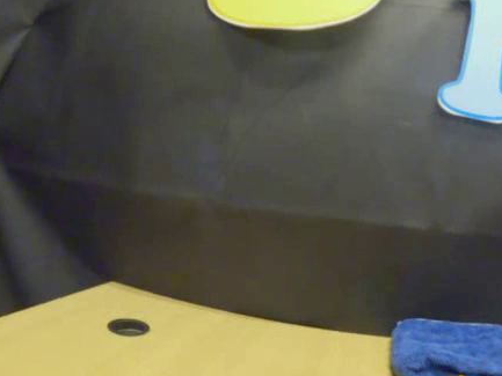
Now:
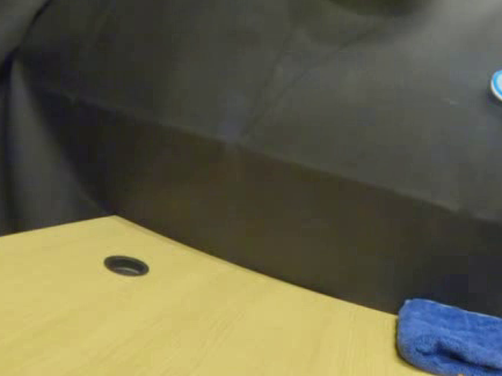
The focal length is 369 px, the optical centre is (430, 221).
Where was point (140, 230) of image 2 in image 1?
[137, 293]
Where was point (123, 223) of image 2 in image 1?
[120, 288]
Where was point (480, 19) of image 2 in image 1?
[418, 35]
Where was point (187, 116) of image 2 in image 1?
[157, 177]
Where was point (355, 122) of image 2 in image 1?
[313, 158]
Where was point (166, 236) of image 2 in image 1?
[161, 295]
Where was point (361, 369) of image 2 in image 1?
out of view
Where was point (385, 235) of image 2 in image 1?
[365, 262]
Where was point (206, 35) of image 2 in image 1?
[160, 96]
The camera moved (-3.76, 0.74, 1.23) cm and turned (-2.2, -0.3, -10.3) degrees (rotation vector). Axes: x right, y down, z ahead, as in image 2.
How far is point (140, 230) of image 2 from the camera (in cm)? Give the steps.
Same point in image 1: (137, 293)
Lens distortion: too large to triangulate
Depth by eye ≈ 44.0 cm
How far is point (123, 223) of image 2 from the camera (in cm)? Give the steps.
Same point in image 1: (120, 288)
Lens distortion: too large to triangulate
Depth by eye ≈ 43.3 cm
